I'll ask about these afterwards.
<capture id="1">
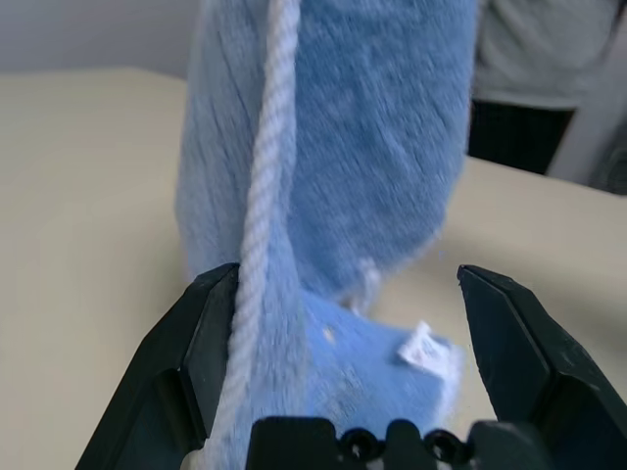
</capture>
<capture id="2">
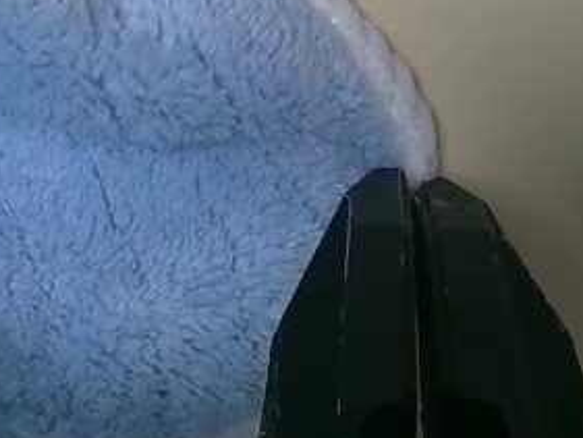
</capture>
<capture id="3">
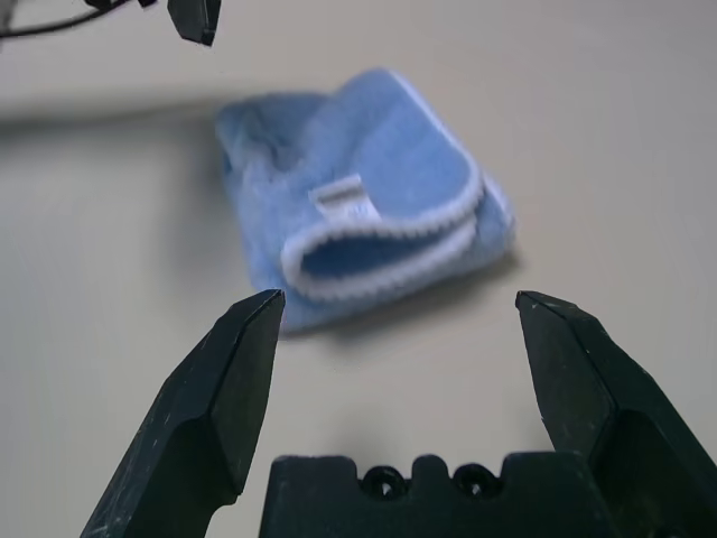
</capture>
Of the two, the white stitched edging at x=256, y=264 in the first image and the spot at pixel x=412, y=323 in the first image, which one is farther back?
spot at pixel x=412, y=323 in the first image
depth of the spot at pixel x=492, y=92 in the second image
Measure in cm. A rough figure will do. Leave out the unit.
11
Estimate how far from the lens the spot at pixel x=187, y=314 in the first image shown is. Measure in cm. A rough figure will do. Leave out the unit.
9
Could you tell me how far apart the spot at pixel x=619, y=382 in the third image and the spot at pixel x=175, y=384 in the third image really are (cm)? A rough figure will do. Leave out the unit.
8
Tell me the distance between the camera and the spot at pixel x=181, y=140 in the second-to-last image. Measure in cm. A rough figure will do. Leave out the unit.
11
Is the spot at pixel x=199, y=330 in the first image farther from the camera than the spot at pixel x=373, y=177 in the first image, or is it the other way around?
spot at pixel x=373, y=177 in the first image
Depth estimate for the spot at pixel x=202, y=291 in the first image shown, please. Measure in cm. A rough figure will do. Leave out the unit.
10
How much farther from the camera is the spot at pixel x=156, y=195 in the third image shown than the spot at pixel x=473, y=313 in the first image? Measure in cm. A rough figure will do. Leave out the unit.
14
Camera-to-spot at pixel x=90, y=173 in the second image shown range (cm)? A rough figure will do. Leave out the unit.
11
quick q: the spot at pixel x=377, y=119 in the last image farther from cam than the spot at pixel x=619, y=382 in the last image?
yes
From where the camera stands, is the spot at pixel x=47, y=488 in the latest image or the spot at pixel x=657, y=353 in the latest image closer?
spot at pixel x=47, y=488 in the latest image
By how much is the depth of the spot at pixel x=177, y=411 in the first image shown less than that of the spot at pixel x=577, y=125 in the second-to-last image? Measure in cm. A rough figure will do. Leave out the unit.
4
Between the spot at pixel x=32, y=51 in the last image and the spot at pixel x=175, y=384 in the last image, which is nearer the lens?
spot at pixel x=175, y=384 in the last image
